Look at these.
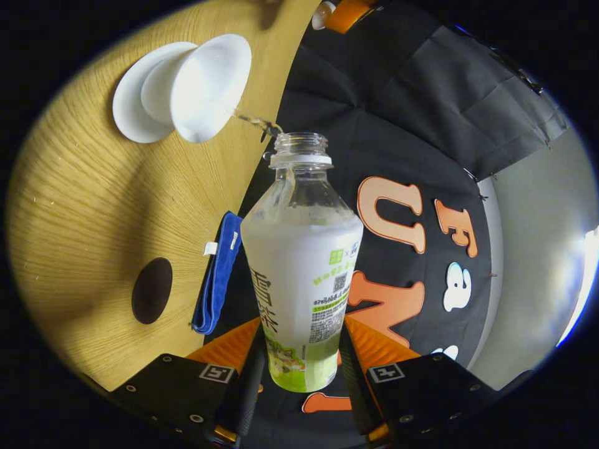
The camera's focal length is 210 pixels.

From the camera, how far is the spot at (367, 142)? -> 624 mm.
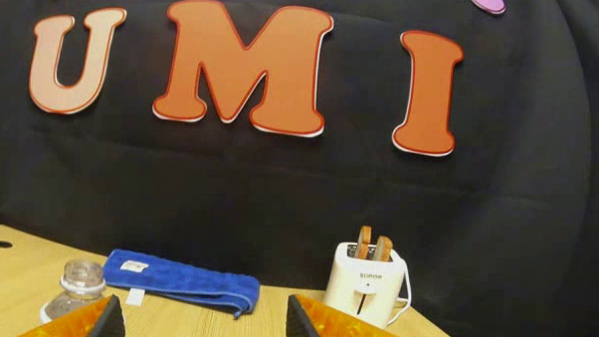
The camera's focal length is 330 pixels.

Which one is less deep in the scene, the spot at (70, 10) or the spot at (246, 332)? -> The spot at (246, 332).
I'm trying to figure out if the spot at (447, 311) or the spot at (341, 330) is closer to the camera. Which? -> The spot at (341, 330).
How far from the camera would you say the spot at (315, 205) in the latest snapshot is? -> 668 mm.
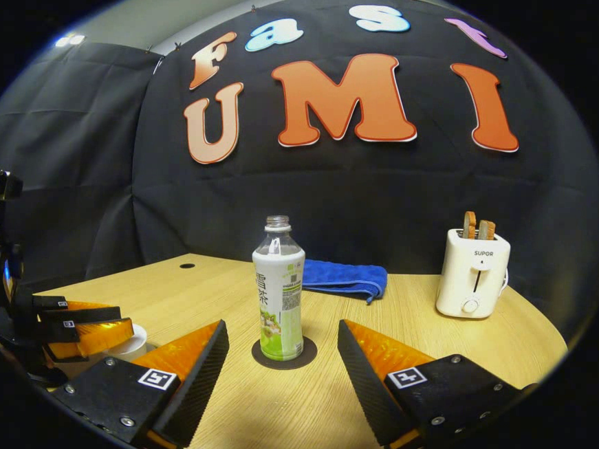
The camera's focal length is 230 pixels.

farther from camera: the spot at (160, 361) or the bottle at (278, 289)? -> The bottle at (278, 289).
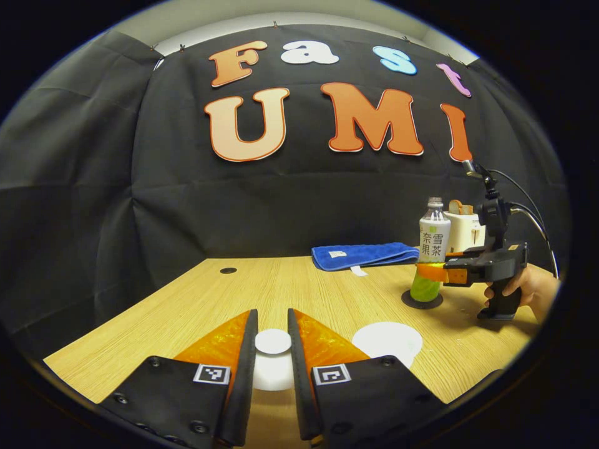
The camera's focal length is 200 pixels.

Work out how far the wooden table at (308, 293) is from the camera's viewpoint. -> 457 mm.
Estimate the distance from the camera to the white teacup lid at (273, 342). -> 99 mm.
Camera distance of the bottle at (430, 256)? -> 317 mm.
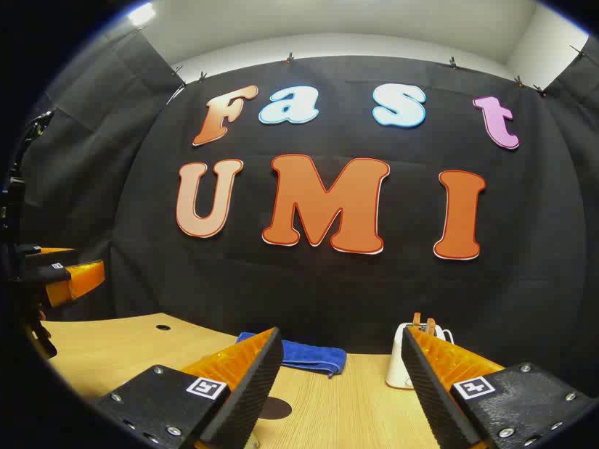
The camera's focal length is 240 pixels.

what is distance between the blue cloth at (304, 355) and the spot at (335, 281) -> 272 mm.
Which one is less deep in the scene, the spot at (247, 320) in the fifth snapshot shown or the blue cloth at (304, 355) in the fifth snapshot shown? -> The blue cloth at (304, 355) in the fifth snapshot shown.
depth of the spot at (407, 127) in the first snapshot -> 677 mm.
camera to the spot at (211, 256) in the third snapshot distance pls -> 730 mm.
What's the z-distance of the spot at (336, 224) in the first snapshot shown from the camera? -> 74 mm.
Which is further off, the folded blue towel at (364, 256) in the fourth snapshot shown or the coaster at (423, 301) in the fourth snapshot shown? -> The folded blue towel.
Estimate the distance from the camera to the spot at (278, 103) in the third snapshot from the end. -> 538 mm.
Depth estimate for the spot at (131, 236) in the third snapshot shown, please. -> 751 mm.
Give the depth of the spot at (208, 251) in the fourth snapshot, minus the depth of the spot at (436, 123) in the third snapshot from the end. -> 301 mm.
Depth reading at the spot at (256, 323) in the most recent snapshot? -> 697 mm.
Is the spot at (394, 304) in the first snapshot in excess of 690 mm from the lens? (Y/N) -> N.
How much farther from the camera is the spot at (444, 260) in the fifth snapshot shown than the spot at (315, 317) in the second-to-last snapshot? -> 231 mm.
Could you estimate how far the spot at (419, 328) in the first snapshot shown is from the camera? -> 517 mm.
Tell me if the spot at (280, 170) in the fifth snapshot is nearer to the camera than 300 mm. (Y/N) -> N.
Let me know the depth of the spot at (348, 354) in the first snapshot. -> 84 mm.
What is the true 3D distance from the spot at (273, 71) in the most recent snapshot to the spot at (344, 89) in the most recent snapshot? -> 376 mm.
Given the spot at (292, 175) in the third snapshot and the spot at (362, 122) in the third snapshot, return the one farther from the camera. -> The spot at (292, 175) in the third snapshot.
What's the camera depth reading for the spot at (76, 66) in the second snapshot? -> 608 mm.
